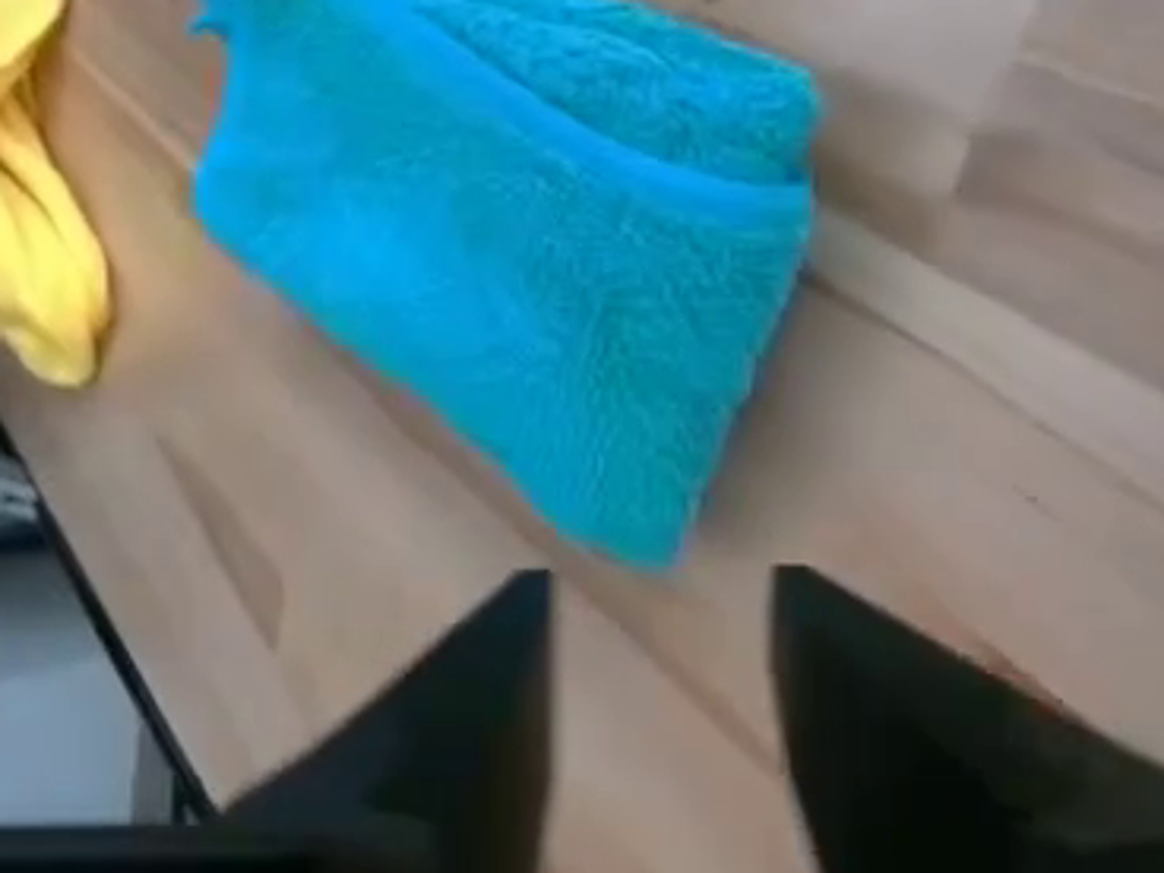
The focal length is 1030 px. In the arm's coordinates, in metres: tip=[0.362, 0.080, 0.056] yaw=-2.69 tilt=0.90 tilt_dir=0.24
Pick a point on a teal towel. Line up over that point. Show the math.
Teal towel: pixel (504, 181)
Going straight down, the gripper lands at: (985, 518)
Gap right in the picture: about -0.078 m
Gap up in the picture: about 0.049 m
Picture right, in the arm's axes = (cos(yaw), sin(yaw)) = (cos(-2.69), sin(-2.69)) = (-0.900, -0.436)
Picture up, in the arm's axes = (-sin(yaw), cos(yaw)) = (0.436, -0.900)
Move = gap right * picture right + gap up * picture up = -0.078 * (-0.900, -0.436) + 0.049 * (0.436, -0.900) = (0.092, -0.010) m
New position = tip + move = (0.362, 0.080) + (0.092, -0.010) = (0.454, 0.070) m
Distance to move = sqrt(0.092^2 + (-0.010)^2) = 0.093 m
Lined up already (within 0.02 m)? 0.093 >= 0.02, so no
